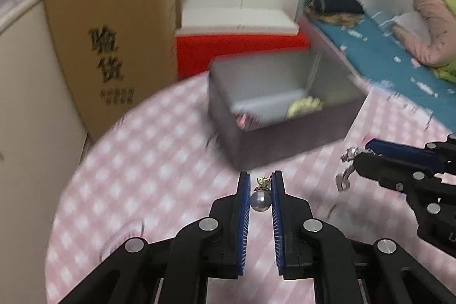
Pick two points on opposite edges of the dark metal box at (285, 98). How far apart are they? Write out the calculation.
Actual size ≈ 11.4 cm
Edges: (270, 52), (303, 151)
Size in pixels = √((303 − 270)² + (151 − 52)²) = 104 px
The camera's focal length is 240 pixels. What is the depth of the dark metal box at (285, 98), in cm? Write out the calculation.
Depth = focal length × actual size / size in pixels = 240 × 11.4 / 104 = 26.3 cm
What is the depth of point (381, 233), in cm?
19.7
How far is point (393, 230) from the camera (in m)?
0.200
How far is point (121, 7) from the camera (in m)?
0.604
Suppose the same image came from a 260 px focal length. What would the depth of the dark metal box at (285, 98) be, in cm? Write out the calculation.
Depth = focal length × actual size / size in pixels = 260 × 11.4 / 104 = 28.5 cm
